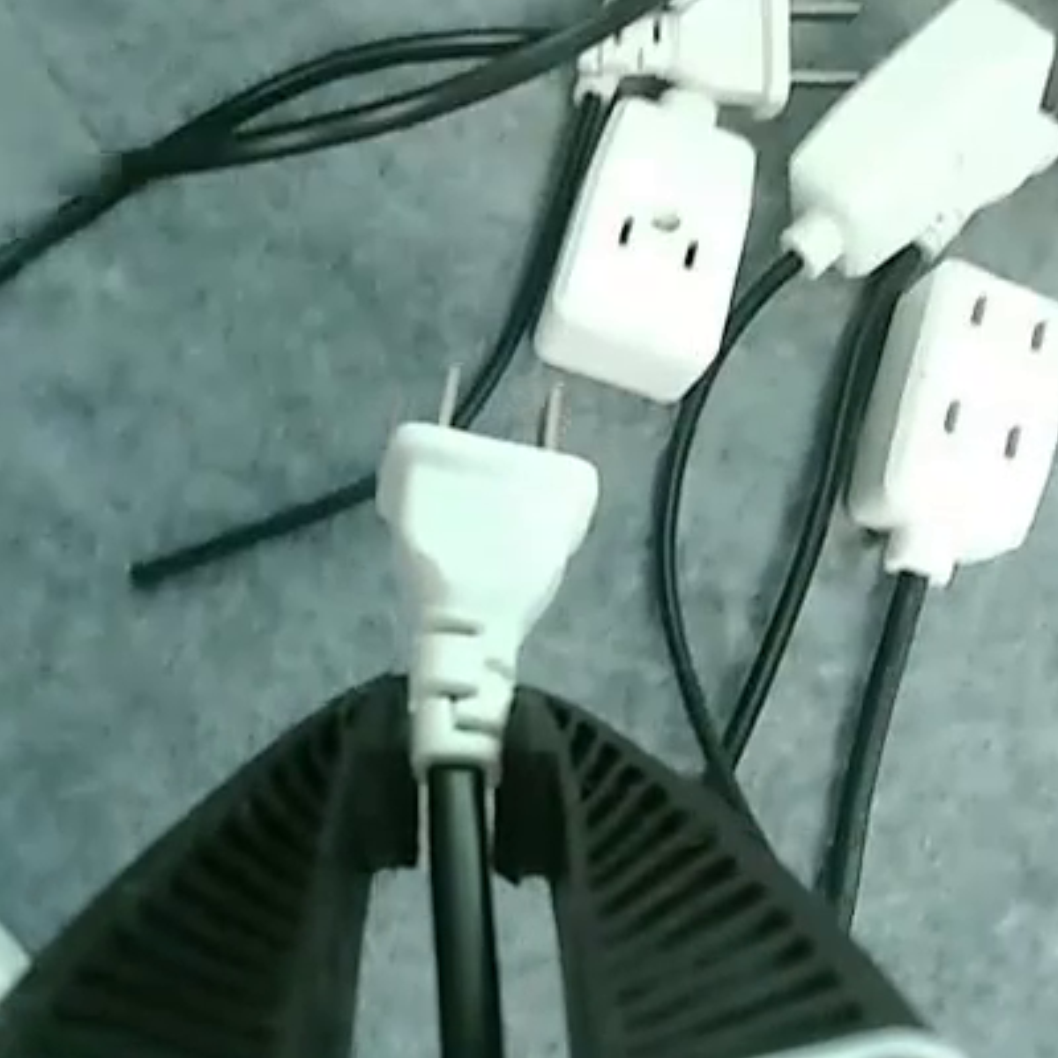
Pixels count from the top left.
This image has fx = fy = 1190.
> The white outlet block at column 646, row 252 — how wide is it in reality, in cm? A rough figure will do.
It's about 3 centimetres across.
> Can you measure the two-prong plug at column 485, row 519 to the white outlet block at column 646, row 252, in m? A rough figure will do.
Around 0.08 metres.
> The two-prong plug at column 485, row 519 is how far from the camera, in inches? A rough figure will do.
5 inches from the camera.
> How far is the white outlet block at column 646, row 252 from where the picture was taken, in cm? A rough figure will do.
About 20 centimetres.
